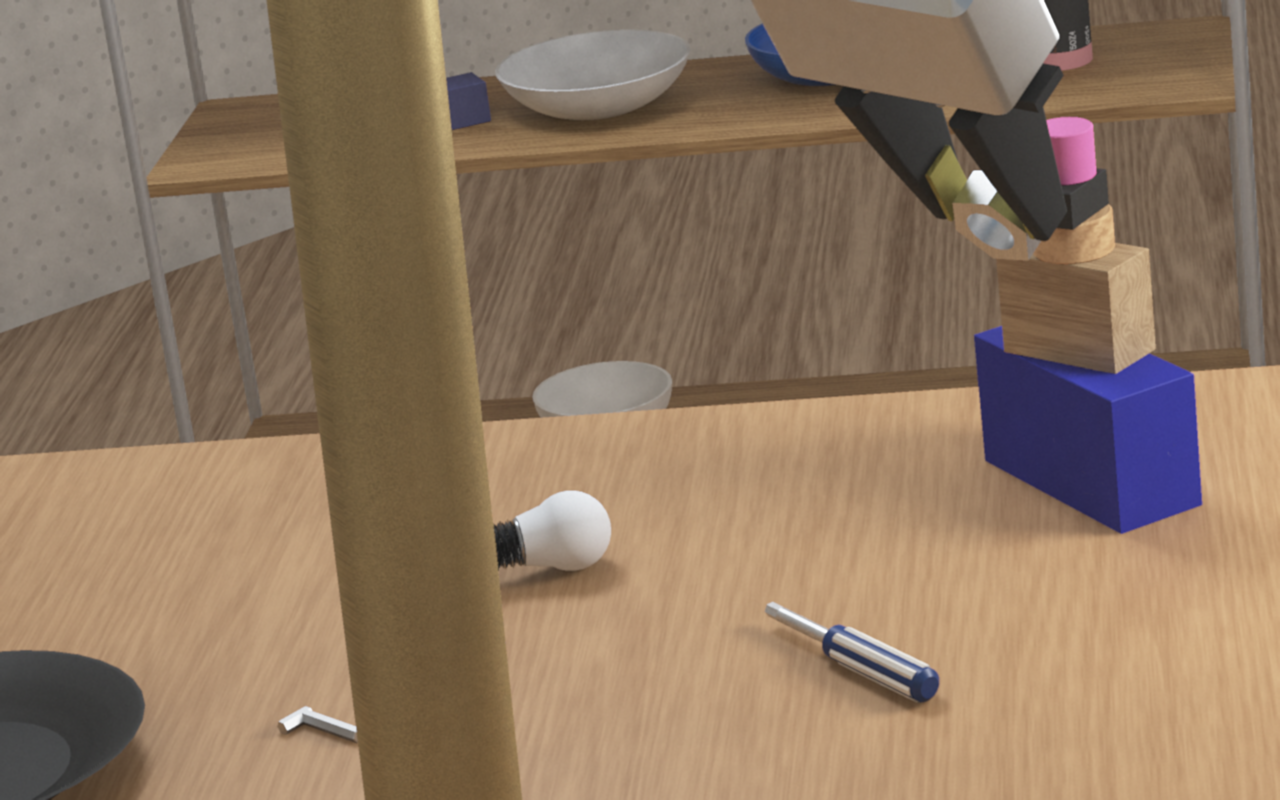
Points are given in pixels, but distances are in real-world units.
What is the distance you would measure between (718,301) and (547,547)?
2.43 m

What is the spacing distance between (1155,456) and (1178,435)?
0.02 m

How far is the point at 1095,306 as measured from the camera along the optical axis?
1.79 metres

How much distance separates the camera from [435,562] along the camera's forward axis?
1122 mm

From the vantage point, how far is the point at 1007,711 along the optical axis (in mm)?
1634

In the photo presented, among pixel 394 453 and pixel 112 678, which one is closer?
pixel 394 453

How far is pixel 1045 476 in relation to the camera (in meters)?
1.85

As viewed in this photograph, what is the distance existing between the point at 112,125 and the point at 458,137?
1644 millimetres

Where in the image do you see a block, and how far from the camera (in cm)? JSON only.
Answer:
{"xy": [1093, 433], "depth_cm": 179.1}

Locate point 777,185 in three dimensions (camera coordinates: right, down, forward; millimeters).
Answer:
(180, -281, 4599)

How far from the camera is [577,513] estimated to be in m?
1.81

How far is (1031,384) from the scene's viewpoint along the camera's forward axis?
6.012ft

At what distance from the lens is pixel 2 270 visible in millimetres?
4414

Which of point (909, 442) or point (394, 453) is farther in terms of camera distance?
point (909, 442)

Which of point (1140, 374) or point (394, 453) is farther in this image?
point (1140, 374)

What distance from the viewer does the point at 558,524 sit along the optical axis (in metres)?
1.81

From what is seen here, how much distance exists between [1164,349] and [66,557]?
2.20 metres

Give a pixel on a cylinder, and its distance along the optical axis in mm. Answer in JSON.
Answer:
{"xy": [1073, 149], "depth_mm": 1773}

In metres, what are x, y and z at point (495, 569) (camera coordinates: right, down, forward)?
(-0.047, 0.055, 1.143)
